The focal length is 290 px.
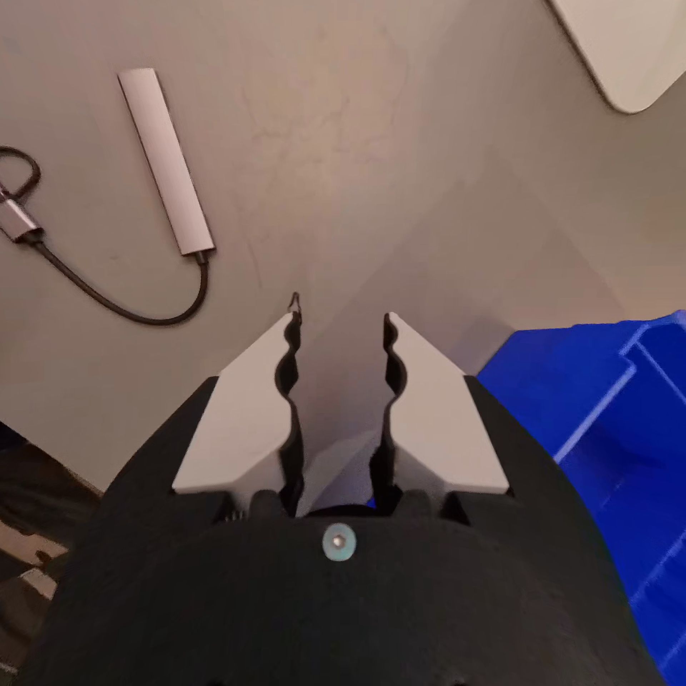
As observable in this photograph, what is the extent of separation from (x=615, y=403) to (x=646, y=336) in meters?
0.098

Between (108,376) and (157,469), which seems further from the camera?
(108,376)

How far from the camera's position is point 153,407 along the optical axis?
0.197 m

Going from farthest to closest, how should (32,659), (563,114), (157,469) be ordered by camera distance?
1. (563,114)
2. (157,469)
3. (32,659)

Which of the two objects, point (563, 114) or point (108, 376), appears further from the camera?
point (563, 114)

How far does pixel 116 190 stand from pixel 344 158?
148 millimetres

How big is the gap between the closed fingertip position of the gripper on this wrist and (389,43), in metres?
0.196

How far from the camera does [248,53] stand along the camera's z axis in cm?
18.3

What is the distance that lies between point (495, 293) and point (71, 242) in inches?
11.64

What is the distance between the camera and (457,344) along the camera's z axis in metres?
0.230

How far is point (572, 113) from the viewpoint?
0.732 feet

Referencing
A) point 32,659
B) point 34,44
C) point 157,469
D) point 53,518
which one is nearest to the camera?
point 32,659

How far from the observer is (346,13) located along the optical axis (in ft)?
0.620

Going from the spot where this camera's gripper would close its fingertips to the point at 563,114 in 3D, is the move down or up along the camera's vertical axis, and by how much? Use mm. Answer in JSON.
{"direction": "up", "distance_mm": 161}

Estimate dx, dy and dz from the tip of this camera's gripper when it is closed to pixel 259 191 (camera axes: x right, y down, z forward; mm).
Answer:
(-57, -87, 41)

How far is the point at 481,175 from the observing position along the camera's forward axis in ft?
0.713

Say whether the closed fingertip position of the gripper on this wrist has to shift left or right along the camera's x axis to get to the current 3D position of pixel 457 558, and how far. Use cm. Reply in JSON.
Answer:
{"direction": "right", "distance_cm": 1.8}

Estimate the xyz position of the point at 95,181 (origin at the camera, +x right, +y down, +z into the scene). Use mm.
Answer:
(-152, -99, 177)

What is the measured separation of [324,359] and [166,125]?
0.179 m

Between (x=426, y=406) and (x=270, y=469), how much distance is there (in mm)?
45

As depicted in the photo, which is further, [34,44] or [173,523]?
[34,44]

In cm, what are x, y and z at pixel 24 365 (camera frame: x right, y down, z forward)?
(-20.0, 1.4, 18.1)

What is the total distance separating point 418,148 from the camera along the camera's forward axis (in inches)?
8.16

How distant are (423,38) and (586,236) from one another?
0.635ft

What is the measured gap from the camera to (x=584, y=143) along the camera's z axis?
22.8cm

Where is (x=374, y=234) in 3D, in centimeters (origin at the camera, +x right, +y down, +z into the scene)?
(2.3, -7.9, 20.9)

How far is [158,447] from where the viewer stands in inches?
2.73
